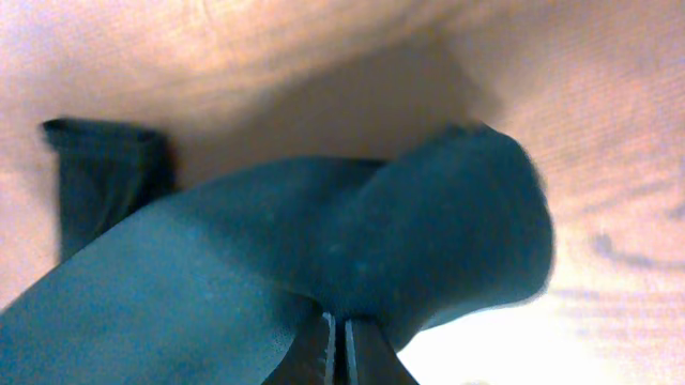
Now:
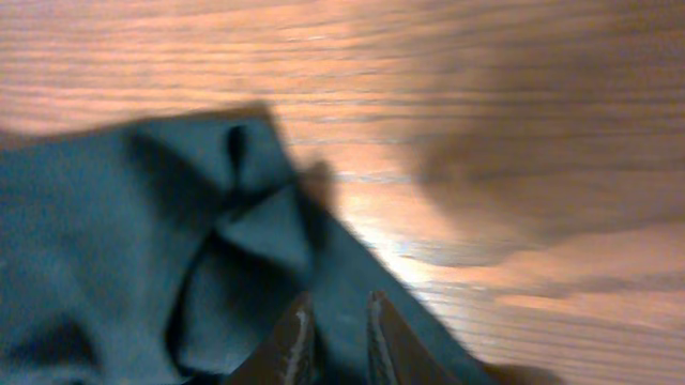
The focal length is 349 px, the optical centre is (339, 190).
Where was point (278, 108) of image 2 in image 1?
out of view
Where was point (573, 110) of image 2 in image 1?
out of view
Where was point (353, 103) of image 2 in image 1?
out of view
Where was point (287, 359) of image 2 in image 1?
on the gripper
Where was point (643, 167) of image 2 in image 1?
out of view
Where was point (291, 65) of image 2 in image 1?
out of view
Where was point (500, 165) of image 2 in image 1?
out of view
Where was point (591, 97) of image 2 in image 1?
out of view
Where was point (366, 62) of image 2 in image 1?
out of view
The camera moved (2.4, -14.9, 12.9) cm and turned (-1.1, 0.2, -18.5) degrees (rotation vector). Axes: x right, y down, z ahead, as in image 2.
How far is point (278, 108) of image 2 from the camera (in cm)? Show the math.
In image 1: out of view, so can't triangulate
Estimated depth ~ 17.2 cm
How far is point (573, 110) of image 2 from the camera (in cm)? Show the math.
In image 1: out of view, so can't triangulate
Estimated depth ~ 13.9 cm
